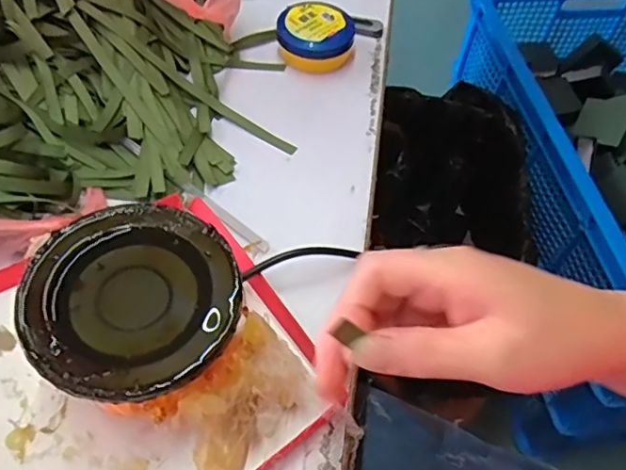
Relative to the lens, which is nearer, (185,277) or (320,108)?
(185,277)

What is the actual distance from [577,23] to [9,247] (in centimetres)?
116.4

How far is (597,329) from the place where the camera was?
239 millimetres

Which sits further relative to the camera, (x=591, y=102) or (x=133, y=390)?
(x=591, y=102)

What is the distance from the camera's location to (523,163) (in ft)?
3.039

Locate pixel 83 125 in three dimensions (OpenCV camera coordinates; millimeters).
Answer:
(-186, -88, 462)

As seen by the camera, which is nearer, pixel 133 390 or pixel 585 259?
pixel 133 390

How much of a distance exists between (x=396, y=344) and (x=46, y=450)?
22.1 centimetres

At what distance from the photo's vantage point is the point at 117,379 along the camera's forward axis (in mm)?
279

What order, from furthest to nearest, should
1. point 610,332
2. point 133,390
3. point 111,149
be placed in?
point 111,149 > point 133,390 > point 610,332

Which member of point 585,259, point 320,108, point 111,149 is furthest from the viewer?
point 585,259

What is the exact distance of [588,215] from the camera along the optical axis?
78.2 centimetres

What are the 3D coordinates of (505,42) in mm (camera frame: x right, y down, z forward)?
(321, -319, 941)

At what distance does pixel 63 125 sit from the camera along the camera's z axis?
1.495 ft

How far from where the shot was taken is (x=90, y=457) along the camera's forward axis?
327 millimetres

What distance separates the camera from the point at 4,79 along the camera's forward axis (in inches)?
18.72

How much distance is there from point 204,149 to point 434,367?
0.992 ft

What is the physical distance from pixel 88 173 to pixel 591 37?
44.46 inches

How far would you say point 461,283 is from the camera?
0.785 feet

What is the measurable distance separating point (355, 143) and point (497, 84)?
629mm

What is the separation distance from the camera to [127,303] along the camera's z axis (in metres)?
0.312

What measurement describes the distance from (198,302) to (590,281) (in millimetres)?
702

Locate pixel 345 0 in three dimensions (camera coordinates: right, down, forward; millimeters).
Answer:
(36, -254, 617)
